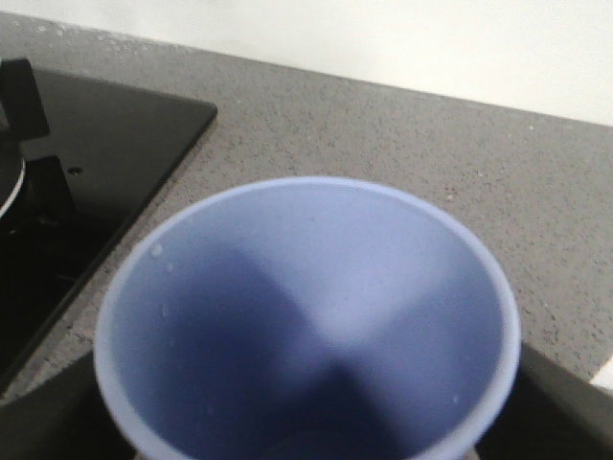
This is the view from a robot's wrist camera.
- Point to the pale blue cup.
= (306, 316)
- Verify: the spot at (97, 348) has smaller depth from the camera than the spot at (320, 37).
= yes
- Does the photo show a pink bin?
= no
